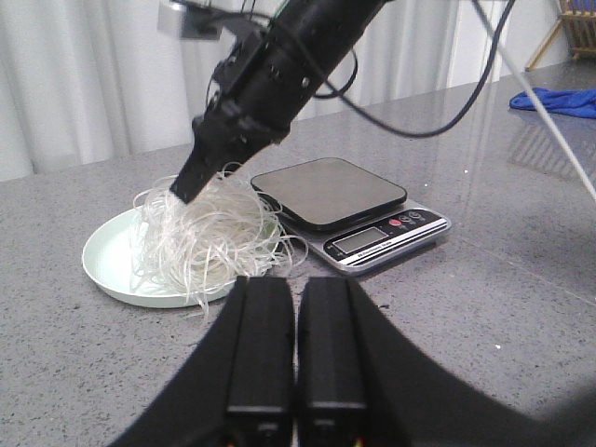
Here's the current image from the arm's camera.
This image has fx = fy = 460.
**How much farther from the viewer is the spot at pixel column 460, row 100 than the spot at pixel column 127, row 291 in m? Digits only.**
0.624

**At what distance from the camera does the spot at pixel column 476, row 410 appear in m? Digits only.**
0.066

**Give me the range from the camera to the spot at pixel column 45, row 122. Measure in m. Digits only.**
0.659

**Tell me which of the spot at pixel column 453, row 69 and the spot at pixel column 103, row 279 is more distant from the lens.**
spot at pixel column 453, row 69

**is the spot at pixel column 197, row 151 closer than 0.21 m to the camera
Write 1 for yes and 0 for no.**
0

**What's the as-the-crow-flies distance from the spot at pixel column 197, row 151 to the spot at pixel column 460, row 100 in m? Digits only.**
0.815

